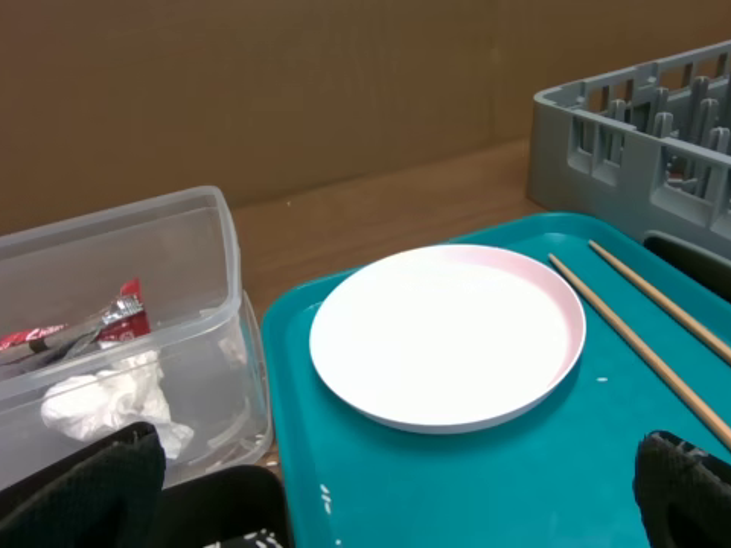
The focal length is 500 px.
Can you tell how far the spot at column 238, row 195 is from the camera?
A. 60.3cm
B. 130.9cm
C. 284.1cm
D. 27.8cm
A
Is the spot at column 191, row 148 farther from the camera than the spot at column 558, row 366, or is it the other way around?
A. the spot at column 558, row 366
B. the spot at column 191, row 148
B
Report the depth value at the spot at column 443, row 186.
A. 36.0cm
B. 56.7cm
B
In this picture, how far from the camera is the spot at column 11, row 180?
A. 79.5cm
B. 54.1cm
B
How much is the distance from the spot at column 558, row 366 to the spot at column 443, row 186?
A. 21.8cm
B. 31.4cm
B
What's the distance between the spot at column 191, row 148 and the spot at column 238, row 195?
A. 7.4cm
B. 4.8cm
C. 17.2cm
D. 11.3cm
A
